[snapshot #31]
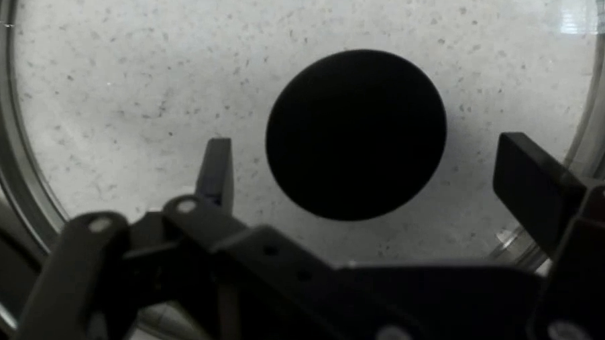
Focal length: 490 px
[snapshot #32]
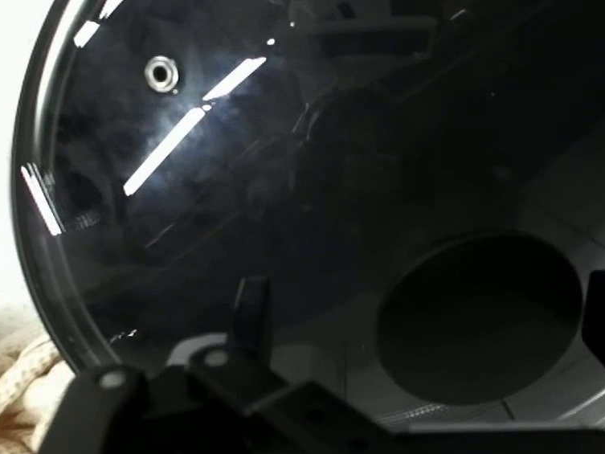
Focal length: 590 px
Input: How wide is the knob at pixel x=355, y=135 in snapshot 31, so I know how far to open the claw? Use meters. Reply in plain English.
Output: Looks like 0.057 m.
